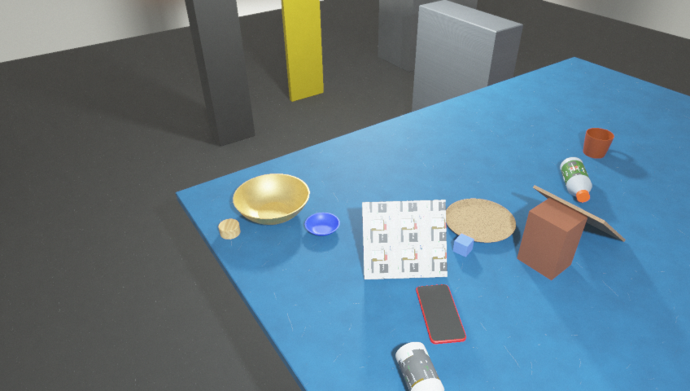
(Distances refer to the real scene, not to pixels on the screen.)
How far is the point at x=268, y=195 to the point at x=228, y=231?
6.9 inches
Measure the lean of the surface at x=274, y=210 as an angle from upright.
90 degrees
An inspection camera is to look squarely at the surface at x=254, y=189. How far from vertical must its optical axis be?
55 degrees
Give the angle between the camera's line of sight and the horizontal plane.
36 degrees
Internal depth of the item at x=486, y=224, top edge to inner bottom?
0.4 inches
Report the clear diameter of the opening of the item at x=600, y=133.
2.8 inches
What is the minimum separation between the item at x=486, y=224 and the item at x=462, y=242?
0.5 inches
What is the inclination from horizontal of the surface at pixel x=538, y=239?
90 degrees
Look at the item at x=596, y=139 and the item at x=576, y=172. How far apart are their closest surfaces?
4.4 inches
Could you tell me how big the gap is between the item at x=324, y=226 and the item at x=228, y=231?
6.2 inches
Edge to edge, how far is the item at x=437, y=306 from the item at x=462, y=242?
4.2 inches
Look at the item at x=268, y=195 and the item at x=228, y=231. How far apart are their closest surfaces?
0.7 inches
